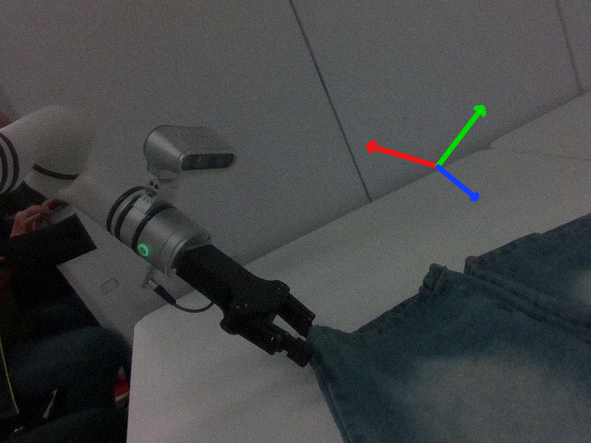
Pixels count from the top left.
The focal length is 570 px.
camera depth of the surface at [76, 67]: 0.749 m
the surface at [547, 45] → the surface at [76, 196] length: 0.755 m
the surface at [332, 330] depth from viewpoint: 0.527 m
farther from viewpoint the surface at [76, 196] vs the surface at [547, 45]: the surface at [547, 45]
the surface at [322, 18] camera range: 0.812 m
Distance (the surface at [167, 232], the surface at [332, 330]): 0.175 m
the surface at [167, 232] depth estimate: 0.494 m
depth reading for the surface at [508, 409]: 0.365 m
